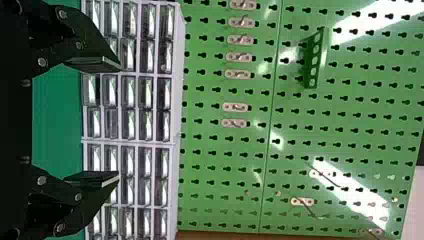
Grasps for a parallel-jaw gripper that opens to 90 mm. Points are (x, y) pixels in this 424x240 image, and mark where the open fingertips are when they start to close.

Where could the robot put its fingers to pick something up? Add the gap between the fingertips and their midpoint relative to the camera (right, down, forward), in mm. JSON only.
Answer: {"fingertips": [[121, 54], [138, 55]], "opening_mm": 40, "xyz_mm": [-196, -158, 508]}

